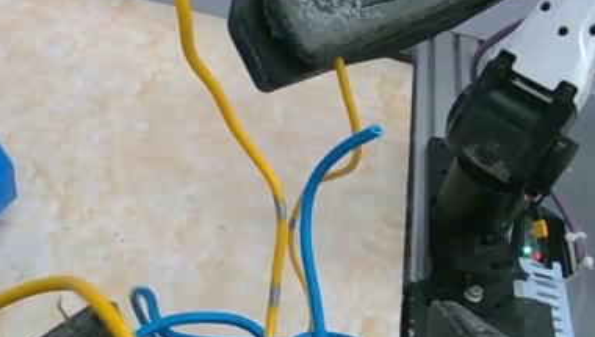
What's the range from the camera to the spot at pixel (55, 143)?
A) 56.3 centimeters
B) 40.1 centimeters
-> A
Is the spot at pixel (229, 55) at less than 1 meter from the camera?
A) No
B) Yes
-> B
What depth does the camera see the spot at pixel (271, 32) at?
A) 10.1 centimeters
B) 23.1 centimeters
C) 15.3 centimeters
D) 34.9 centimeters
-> A
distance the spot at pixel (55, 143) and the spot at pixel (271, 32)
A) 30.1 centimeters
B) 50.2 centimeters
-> B
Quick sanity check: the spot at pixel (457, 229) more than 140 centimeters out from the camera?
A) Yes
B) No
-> B
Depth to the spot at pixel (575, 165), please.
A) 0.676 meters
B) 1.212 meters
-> A
